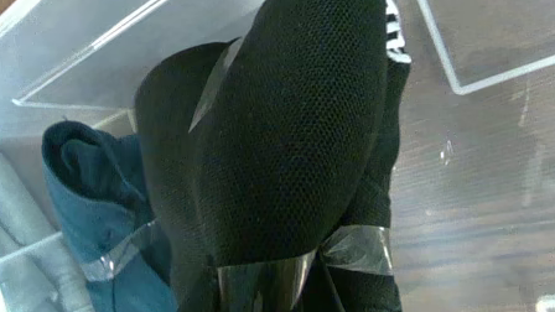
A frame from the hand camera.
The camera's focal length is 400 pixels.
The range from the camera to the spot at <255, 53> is seven centimetres.
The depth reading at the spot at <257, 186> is seven centimetres.
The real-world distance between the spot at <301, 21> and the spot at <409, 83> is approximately fifteen centimetres.
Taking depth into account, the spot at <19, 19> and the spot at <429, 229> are twenty-two centimetres apart.
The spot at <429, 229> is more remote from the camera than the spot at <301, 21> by fifteen centimetres.
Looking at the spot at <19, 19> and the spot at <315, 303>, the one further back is the spot at <19, 19>.
